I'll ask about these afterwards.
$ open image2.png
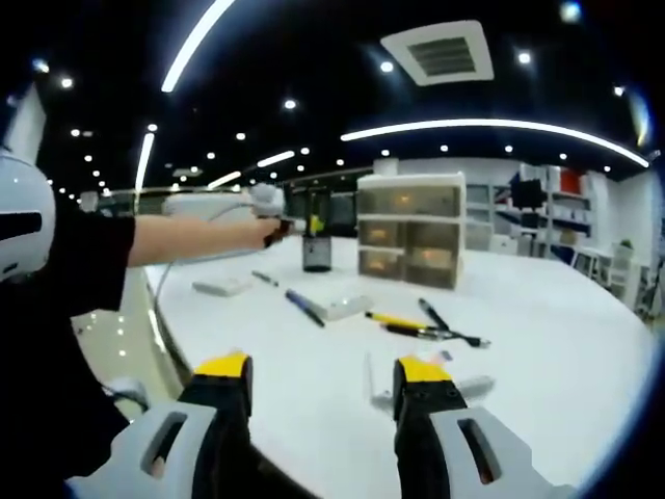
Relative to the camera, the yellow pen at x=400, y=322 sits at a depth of 27 centimetres.
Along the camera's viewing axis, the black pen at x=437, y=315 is 28 centimetres out.
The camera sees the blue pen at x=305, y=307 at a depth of 33 centimetres.
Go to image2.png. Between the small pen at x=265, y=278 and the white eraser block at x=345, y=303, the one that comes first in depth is the white eraser block.
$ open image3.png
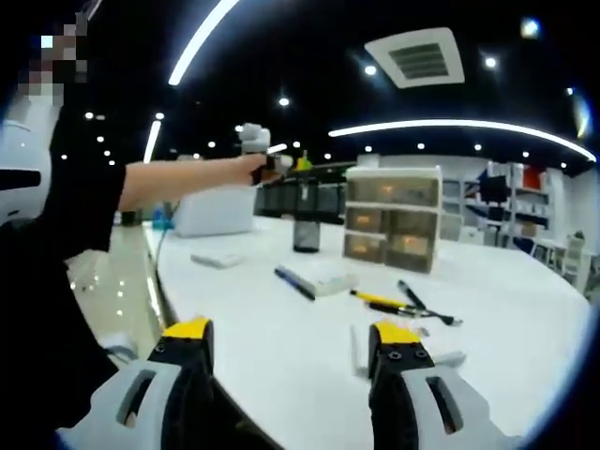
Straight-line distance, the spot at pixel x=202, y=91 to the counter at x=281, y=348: 368 centimetres.
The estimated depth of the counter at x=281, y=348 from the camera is 17 centimetres.
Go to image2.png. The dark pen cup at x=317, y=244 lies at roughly 56 centimetres from the camera.
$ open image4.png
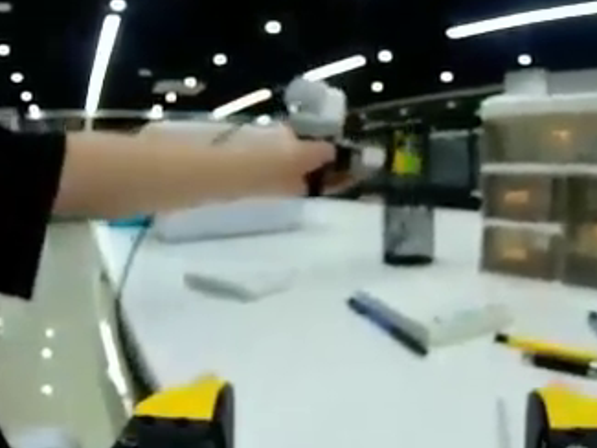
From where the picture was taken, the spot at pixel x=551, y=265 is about 37 centimetres away.
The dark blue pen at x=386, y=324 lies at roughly 32 centimetres from the camera.
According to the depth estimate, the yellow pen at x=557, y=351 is 22 centimetres from the camera.
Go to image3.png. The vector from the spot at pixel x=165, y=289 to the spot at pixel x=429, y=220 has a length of 50 centimetres.
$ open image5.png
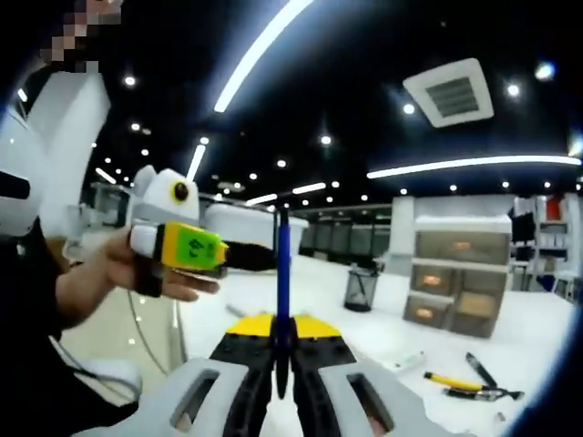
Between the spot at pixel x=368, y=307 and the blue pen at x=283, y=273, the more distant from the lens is the spot at pixel x=368, y=307.
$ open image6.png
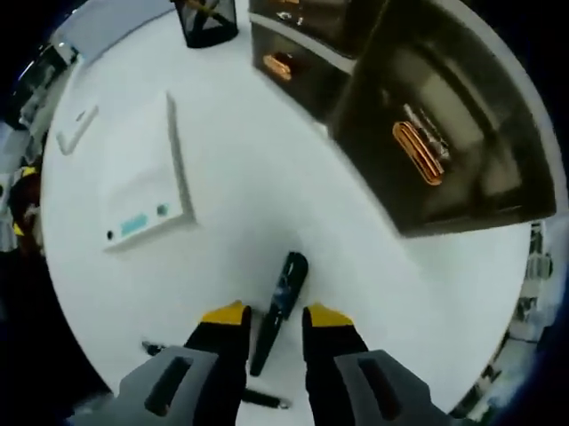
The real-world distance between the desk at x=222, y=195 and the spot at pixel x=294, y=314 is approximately 10 centimetres.
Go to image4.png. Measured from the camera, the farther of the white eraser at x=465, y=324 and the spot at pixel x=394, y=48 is the spot at pixel x=394, y=48.
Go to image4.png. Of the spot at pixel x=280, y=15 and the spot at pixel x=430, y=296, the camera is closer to the spot at pixel x=430, y=296.
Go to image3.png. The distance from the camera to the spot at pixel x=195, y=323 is 9 centimetres.
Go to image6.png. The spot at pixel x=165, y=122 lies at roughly 13 centimetres from the camera.
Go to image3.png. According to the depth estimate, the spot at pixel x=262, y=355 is 16 centimetres from the camera.
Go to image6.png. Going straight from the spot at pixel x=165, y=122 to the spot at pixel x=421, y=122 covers 18 centimetres.
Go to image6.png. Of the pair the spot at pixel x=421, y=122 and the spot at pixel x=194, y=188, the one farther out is the spot at pixel x=194, y=188.
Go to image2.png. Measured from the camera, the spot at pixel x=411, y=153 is 479 centimetres away.
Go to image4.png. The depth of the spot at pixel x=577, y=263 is 34 centimetres.
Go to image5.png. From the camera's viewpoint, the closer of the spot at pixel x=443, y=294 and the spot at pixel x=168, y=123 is the spot at pixel x=443, y=294.
